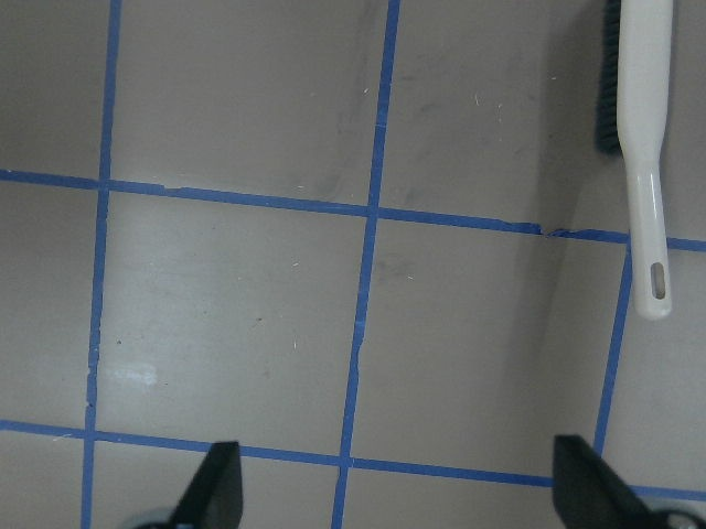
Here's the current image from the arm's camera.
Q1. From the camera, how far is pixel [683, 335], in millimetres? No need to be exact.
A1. 473 millimetres

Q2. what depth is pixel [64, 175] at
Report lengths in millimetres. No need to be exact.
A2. 461 millimetres

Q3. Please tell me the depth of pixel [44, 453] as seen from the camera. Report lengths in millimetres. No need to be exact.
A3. 491 millimetres

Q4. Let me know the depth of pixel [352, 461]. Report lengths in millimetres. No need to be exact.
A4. 488 millimetres

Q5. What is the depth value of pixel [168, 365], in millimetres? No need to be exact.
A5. 480 millimetres

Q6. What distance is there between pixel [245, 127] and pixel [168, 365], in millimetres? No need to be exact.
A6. 232 millimetres

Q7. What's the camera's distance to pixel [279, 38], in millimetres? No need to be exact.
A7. 446 millimetres

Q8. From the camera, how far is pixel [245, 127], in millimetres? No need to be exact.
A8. 455 millimetres

